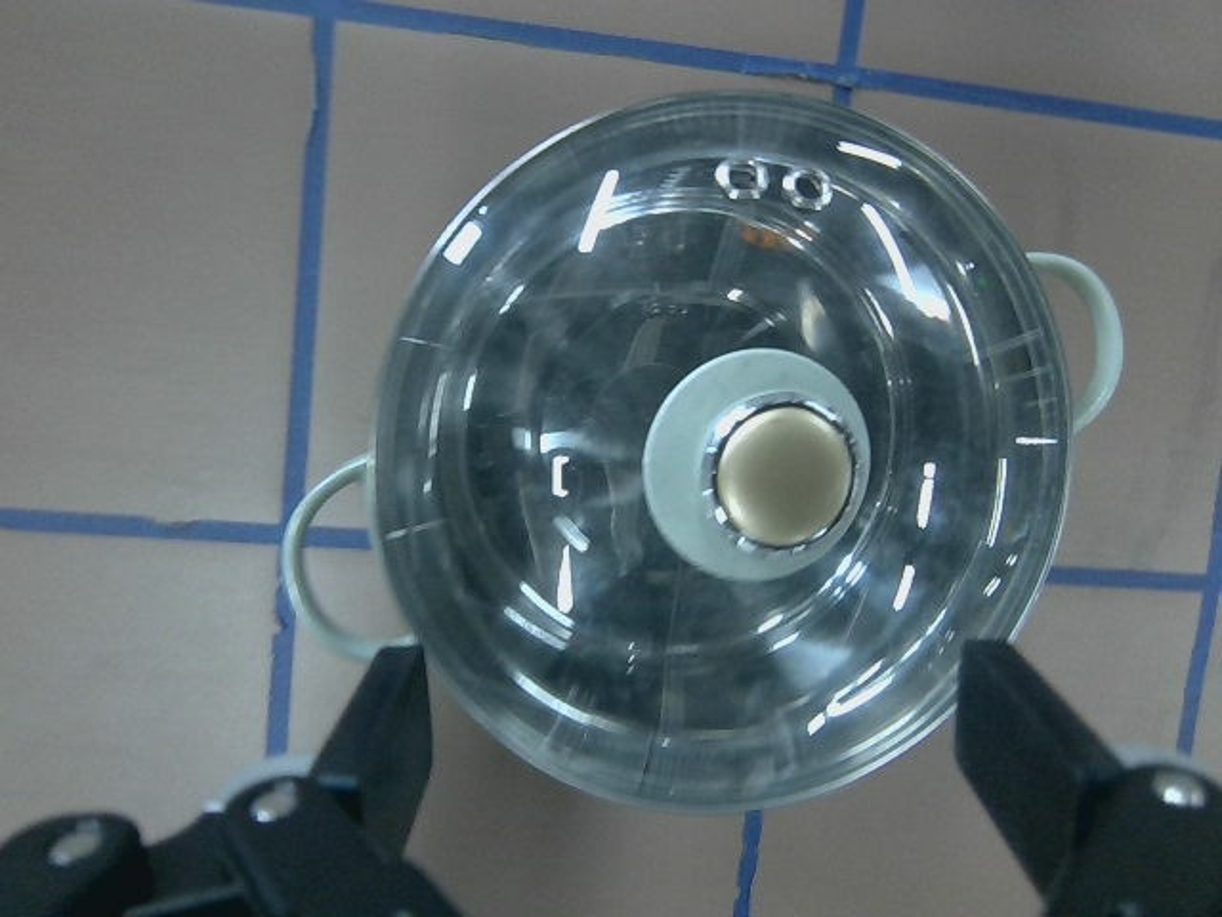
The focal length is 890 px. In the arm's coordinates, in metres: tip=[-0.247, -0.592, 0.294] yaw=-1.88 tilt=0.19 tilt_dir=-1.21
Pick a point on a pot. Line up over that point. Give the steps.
Pot: pixel (715, 463)
Spot straight below the gripper: (578, 487)
Gap right in the picture ≈ 0.023 m
Gap up in the picture ≈ 0.029 m
Picture right, in the arm's axes = (cos(yaw), sin(yaw)) = (cos(-1.88), sin(-1.88)) = (-0.304, -0.953)
Picture up, in the arm's axes = (-sin(yaw), cos(yaw)) = (0.953, -0.304)
Move = gap right × picture right + gap up × picture up = 0.023 × (-0.304, -0.953) + 0.029 × (0.953, -0.304) = (0.021, -0.031) m
Target = tip + move = (-0.247, -0.592) + (0.021, -0.031) = (-0.226, -0.623) m
Distance to move = √(0.021² + (-0.031)²) = 0.037 m
Lined up to begin with (within 0.02 m)? 0.037 ≥ 0.02, so no
